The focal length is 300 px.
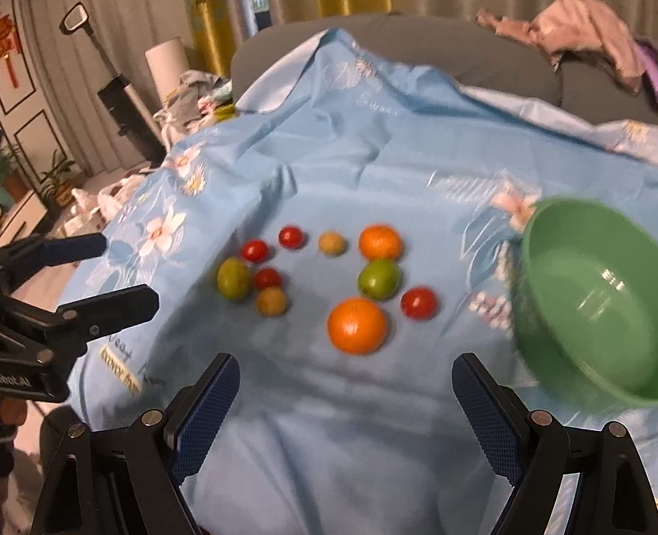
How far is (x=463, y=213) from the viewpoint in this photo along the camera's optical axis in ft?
1.02

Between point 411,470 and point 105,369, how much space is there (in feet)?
1.03

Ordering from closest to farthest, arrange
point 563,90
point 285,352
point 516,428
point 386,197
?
point 516,428 < point 285,352 < point 386,197 < point 563,90

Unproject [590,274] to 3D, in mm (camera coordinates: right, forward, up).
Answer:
(272, 226, -5)

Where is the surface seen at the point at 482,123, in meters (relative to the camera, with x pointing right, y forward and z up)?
(0.292, 0.478, 0.283)

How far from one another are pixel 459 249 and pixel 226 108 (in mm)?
711

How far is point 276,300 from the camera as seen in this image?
0.869ft

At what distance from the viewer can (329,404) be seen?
194 mm

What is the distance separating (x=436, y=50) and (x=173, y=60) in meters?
0.99

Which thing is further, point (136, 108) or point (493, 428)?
point (136, 108)

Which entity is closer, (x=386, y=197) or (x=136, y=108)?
(x=386, y=197)

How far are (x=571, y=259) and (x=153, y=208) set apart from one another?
57.7 centimetres

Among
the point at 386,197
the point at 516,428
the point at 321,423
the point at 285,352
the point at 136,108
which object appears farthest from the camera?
the point at 136,108

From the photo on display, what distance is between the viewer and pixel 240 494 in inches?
6.58

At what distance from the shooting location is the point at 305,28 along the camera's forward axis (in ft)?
1.80

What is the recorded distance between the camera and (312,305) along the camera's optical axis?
0.28 meters

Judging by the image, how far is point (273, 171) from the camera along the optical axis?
0.38 m

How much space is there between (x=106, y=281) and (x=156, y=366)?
0.696 ft

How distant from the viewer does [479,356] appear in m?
0.19

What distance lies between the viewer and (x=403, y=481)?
16.1 centimetres

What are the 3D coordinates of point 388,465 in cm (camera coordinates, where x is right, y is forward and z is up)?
(3.9, 17.0, -13.6)

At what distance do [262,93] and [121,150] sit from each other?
1518mm

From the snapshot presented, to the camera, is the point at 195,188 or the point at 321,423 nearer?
the point at 321,423
